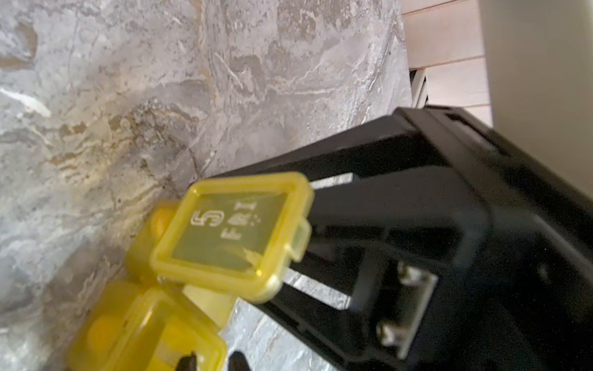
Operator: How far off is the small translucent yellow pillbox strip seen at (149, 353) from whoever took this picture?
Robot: About 0.09 m.
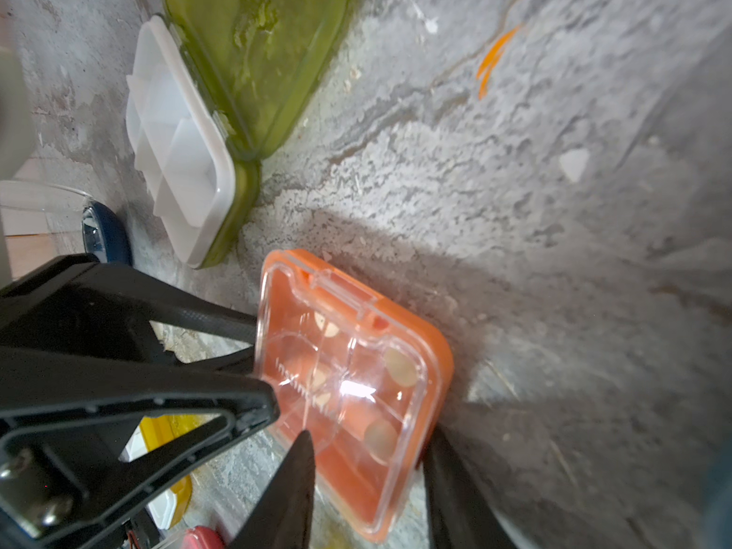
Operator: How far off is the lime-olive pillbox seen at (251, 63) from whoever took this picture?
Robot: About 0.12 m.
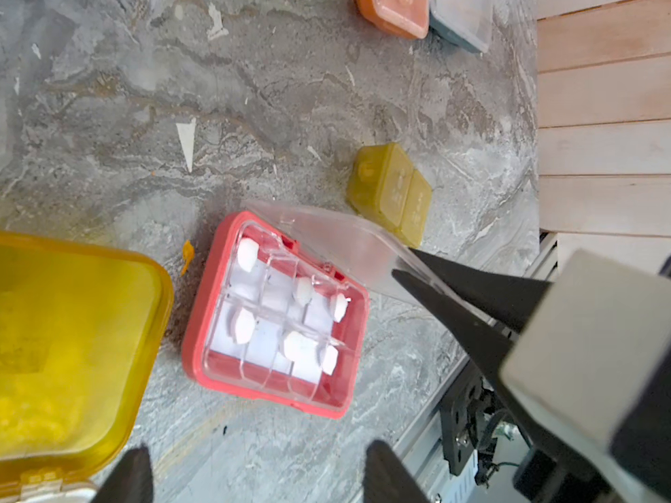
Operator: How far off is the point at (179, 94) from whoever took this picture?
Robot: About 0.17 m.
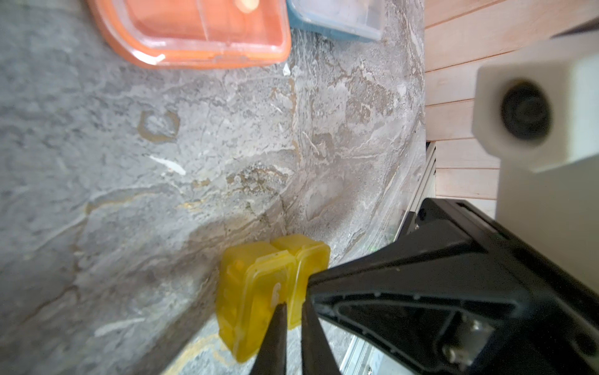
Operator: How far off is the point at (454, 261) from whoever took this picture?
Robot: About 0.09 m.
